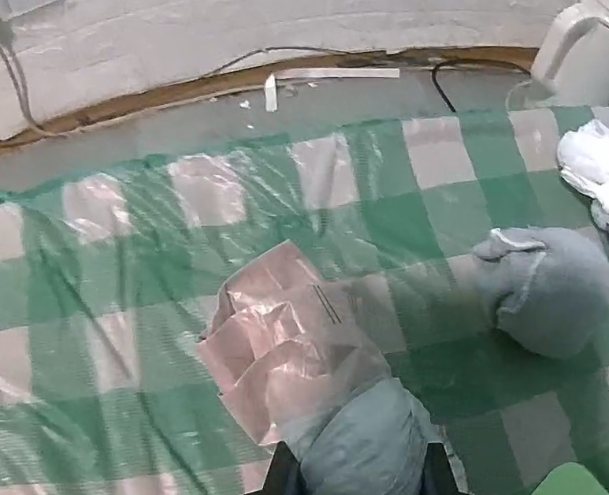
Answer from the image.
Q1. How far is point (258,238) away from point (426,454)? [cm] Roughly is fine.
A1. roughly 13 cm

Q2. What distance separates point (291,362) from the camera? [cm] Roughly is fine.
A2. The camera is 12 cm from point (291,362).

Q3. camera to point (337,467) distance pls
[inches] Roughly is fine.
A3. About 4 in.

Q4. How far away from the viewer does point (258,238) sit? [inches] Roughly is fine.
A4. Looks like 8 in.

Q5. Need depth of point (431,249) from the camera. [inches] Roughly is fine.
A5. Somewhere near 8 in.

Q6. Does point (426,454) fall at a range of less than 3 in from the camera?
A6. no

